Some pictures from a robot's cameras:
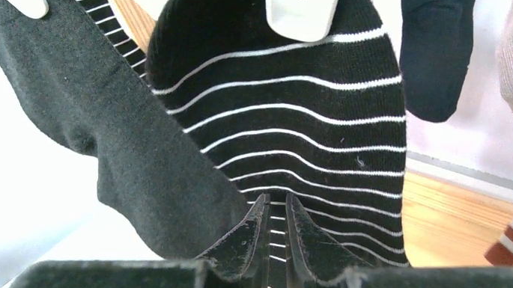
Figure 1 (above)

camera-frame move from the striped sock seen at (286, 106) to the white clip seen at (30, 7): 11.8 cm left, 5.0 cm up and 2.3 cm forward
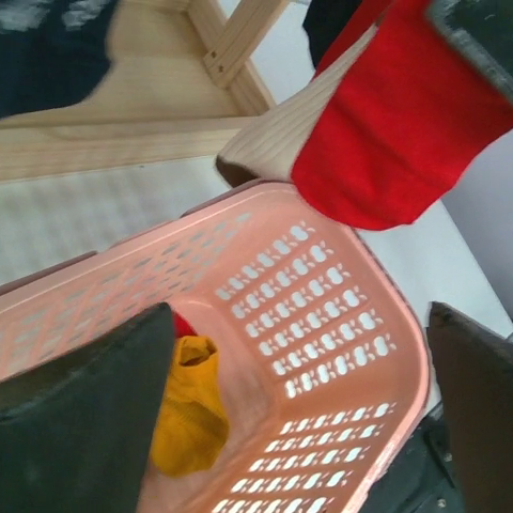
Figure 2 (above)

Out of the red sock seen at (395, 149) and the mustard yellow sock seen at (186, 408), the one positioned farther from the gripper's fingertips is the mustard yellow sock.
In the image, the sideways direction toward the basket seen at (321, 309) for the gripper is right.
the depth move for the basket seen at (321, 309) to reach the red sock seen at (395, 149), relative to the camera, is closer
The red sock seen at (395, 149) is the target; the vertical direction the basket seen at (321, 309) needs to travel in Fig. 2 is up.
